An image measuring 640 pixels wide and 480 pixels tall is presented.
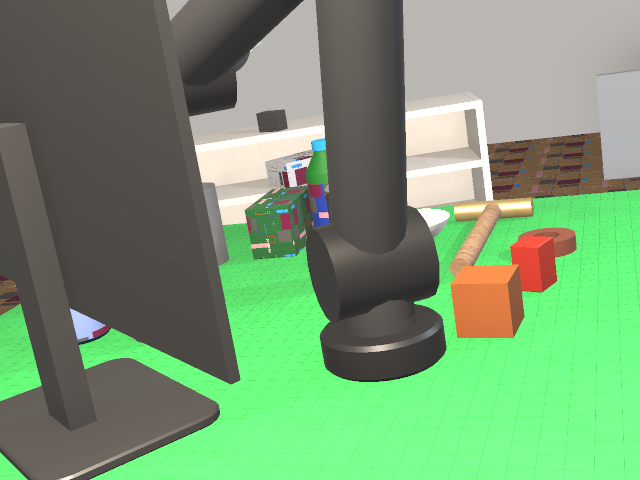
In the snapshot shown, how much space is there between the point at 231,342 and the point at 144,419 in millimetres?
269

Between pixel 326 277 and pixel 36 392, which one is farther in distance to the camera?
pixel 36 392

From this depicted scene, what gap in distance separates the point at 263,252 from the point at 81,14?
71.8 centimetres

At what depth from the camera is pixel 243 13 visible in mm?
746

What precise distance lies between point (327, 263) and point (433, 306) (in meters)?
0.221

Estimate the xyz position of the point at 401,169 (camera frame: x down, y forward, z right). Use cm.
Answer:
(-6.1, 77.3, 7.0)

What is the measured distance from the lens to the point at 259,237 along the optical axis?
127.7 centimetres

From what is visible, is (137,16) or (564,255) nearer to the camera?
(137,16)

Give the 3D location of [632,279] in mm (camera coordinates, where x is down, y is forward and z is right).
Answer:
(42, 963, 336)

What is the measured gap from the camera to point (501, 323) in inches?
33.90

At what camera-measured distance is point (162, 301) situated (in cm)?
61.2

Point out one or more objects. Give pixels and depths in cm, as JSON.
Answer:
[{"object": "block", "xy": [487, 301], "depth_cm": 86.0}, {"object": "hammer", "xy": [484, 225], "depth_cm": 117.9}]

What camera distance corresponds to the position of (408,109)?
2.115m

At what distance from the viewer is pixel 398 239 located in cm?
80.1

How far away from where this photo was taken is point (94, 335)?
1048mm

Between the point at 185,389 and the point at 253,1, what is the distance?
359mm

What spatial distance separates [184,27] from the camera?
2.579 ft

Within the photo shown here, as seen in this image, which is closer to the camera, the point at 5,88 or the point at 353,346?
the point at 5,88
